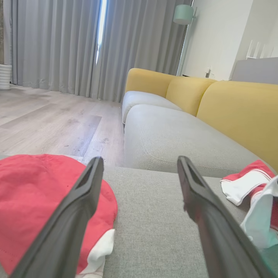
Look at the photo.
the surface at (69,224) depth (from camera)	0.07 meters
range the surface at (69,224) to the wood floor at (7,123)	1.83 meters
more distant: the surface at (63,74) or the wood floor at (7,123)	The surface at (63,74)
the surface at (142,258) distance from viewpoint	0.21 meters
